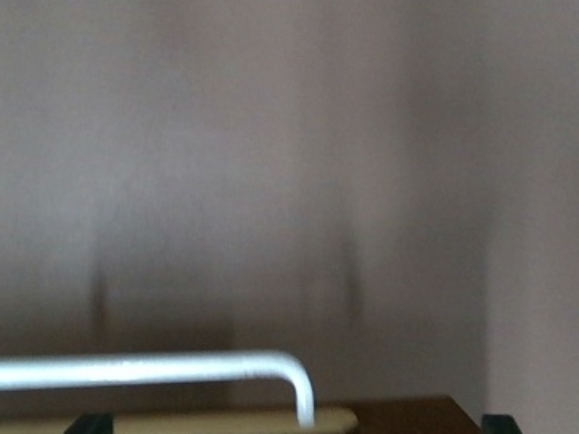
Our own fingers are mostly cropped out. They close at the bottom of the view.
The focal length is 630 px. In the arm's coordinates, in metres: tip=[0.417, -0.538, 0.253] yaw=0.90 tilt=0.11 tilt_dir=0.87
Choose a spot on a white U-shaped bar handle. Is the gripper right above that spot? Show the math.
White U-shaped bar handle: at (221, 365)
Where the gripper would land: (281, 252)
Offset right in the picture ≈ -0.035 m
Offset up in the picture ≈ -0.046 m
Picture right, in the arm's axes = (cos(yaw), sin(yaw)) = (cos(0.90), sin(0.90)) = (0.622, 0.783)
Picture up, in the arm's axes = (-sin(yaw), cos(yaw)) = (-0.783, 0.622)
Move = offset right * picture right + offset up * picture up = -0.035 * (0.622, 0.783) + (-0.046) * (-0.783, 0.622) = (0.014, -0.056) m
Target = tip + move = (0.417, -0.538) + (0.014, -0.056) = (0.431, -0.594) m
Length of the move = sqrt(0.014^2 + (-0.056)^2) = 0.058 m
Lined up (within 0.02 m)? 0.058 >= 0.02, so no
